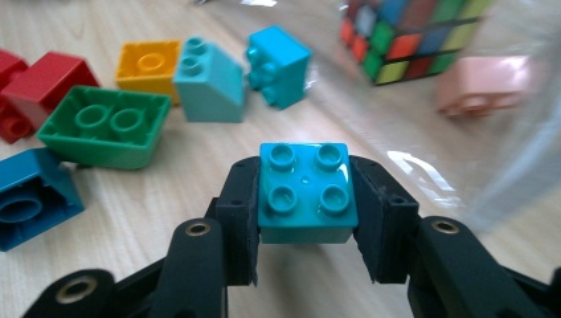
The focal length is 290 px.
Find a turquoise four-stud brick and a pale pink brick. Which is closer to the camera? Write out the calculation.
Turquoise four-stud brick: pixel (304, 192), depth ≈ 8.8 cm
Pale pink brick: pixel (484, 82), depth ≈ 14.3 cm
Compare the depths: 8.8 < 14.3
Answer: turquoise four-stud brick
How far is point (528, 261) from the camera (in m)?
0.123
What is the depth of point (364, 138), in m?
0.158
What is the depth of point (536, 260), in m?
0.123
